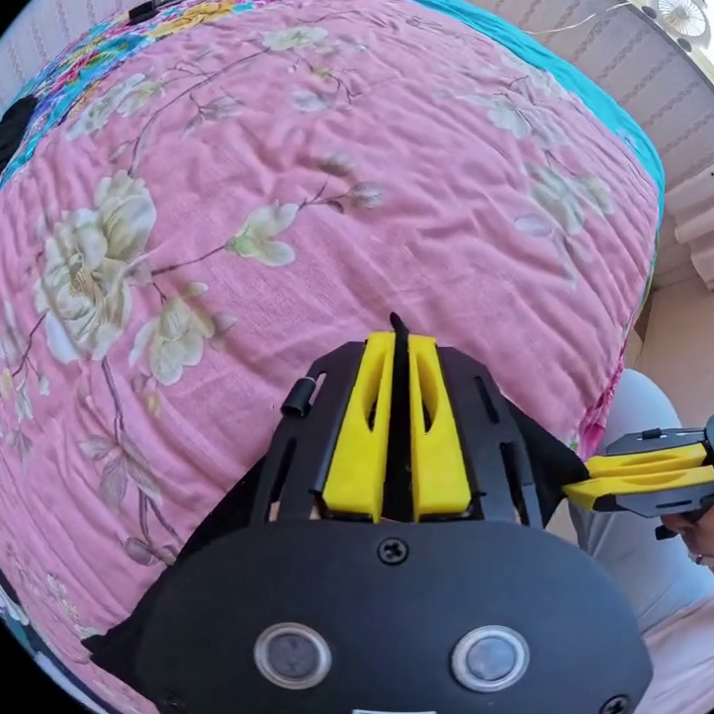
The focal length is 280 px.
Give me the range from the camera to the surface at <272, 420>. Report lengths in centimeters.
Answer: 17.2
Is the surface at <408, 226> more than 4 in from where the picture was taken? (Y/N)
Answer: Y
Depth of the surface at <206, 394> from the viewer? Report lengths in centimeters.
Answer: 17.1
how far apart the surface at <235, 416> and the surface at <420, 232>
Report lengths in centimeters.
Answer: 18.1
